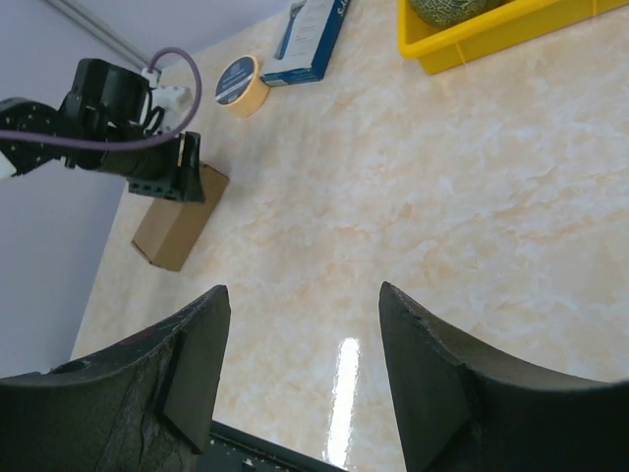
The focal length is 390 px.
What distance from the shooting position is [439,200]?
0.419m

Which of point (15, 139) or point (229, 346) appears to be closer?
point (15, 139)

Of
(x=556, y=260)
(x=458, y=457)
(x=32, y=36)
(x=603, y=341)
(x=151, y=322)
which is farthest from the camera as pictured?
(x=32, y=36)

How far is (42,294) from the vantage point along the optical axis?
0.773 metres

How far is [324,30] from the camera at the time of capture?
577 millimetres

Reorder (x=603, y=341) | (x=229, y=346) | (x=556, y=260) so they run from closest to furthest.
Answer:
1. (x=603, y=341)
2. (x=556, y=260)
3. (x=229, y=346)

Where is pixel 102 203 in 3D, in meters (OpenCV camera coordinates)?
(-0.483, -0.082, 0.871)

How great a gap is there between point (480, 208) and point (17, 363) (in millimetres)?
867

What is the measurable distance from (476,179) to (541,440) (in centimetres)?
38.8

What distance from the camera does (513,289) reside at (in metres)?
0.350

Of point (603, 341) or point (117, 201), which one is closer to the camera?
point (603, 341)

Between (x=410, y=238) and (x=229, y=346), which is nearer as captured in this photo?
(x=410, y=238)

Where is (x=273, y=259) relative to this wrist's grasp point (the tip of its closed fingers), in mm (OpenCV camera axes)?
(-52, 7, 381)

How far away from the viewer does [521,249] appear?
357 mm

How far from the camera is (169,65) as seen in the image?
0.931 meters

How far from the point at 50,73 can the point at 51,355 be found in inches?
22.99

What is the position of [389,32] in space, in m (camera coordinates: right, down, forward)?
(0.106, -0.292, 0.541)

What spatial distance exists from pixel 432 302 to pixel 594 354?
0.137 meters

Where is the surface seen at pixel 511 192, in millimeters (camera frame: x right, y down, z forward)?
(195, -46, 378)

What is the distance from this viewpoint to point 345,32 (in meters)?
0.595

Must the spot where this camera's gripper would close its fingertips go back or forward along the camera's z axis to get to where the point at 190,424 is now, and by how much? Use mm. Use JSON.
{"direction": "back", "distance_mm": 51}

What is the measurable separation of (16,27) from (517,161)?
930 millimetres

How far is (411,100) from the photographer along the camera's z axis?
1.584ft

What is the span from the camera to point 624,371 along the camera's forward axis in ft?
0.948

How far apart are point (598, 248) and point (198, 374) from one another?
0.350m

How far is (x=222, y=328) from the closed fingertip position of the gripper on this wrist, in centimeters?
3.4

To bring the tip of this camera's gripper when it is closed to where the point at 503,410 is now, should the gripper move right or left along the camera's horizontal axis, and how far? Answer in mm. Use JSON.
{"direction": "right", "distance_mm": 31}
